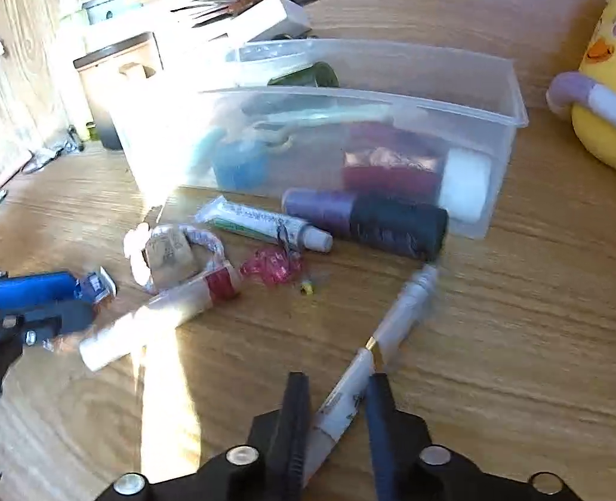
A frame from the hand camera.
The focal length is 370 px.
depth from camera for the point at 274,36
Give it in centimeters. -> 36.7 cm or so.
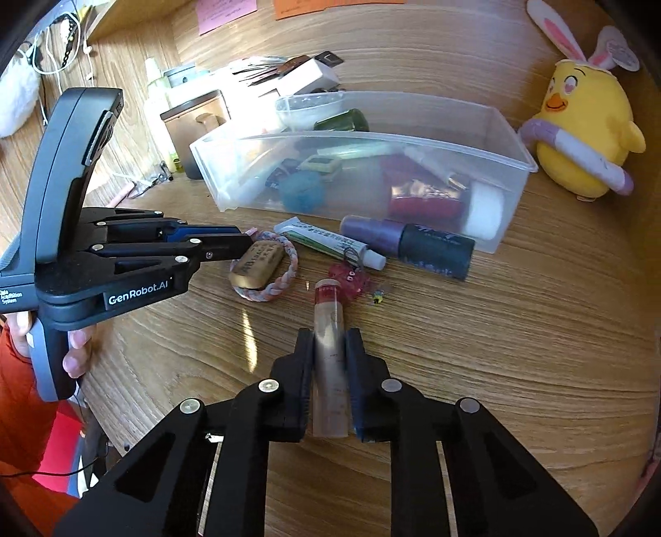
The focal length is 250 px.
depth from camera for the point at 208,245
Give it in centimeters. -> 14.9 cm or so.
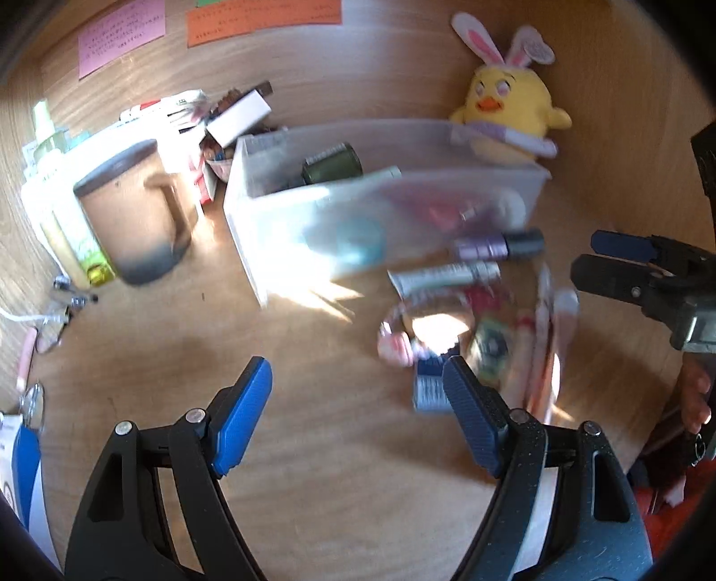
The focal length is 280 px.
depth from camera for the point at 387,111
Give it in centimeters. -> 36.5 cm or so.
